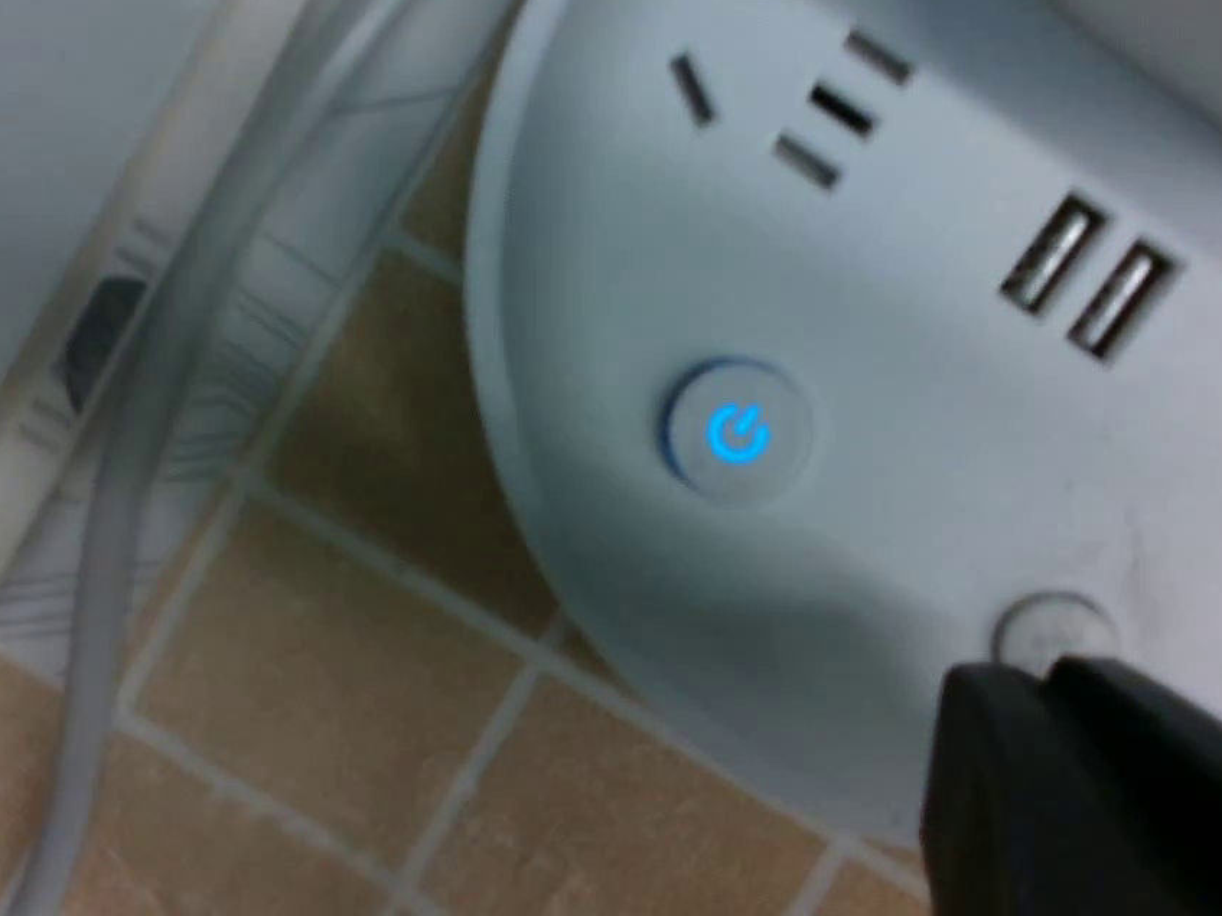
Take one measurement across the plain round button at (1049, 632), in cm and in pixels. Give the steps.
Real size ≈ 1.3 cm
Opposite edges: (992, 648), (1107, 616)
Apparent size = √((1107 − 992)² + (648 − 616)²) = 119 px
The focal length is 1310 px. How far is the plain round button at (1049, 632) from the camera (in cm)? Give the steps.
Depth = focal length × real size ÷ apparent size = 1310 × 1.3 ÷ 119 = 14.3 cm
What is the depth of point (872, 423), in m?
0.14
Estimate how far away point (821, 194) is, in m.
0.14
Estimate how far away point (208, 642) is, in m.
0.18
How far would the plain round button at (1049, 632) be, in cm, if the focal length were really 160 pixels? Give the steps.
Depth = focal length × real size ÷ apparent size = 160 × 1.3 ÷ 119 = 1.7 cm
